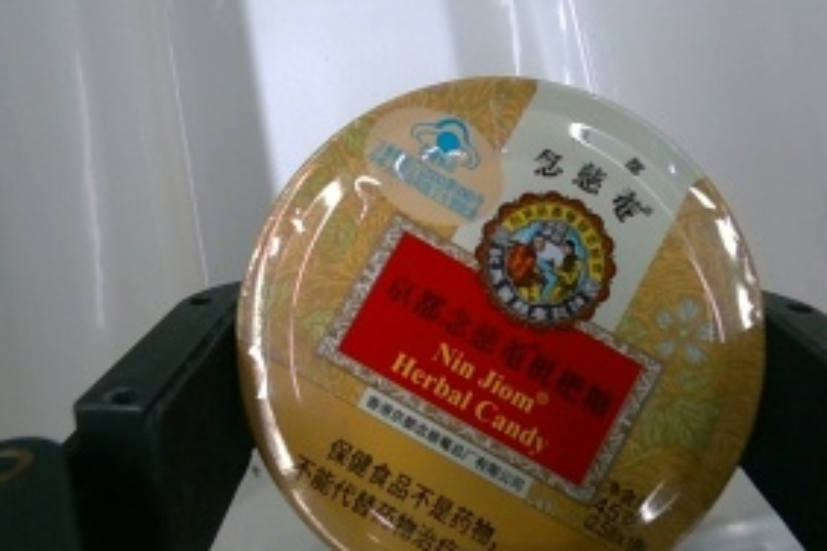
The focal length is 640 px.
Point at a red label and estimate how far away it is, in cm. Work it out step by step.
Location: (535, 382)
Edges: (370, 290), (612, 427)
Size in pixels = sqrt((612 - 370)^2 + (427 - 290)^2) = 278 px
Actual size ≈ 3.5 cm
Distance from the camera = focal length * actual size / size in pixels = 640 * 3.5 / 278 = 8.1 cm
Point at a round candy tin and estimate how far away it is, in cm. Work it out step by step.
Location: (500, 306)
Edges: (241, 344), (761, 344)
Size in pixels = 761 - 241 = 520 px
Actual size ≈ 6.7 cm
Distance from the camera = focal length * actual size / size in pixels = 640 * 6.7 / 520 = 8.2 cm
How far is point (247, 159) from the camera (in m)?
0.234
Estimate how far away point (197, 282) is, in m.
0.229
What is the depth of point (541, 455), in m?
0.080
